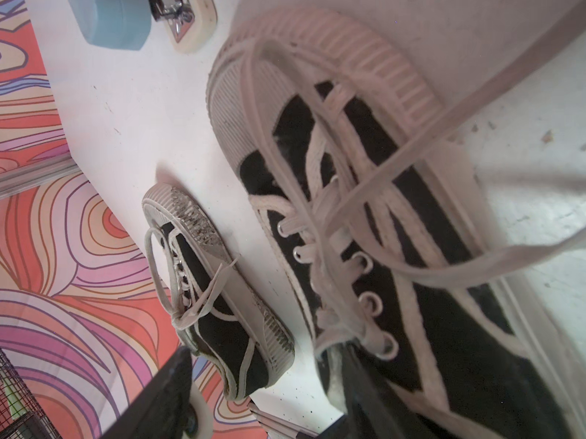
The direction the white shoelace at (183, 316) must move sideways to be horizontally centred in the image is right.
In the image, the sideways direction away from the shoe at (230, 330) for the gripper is right.
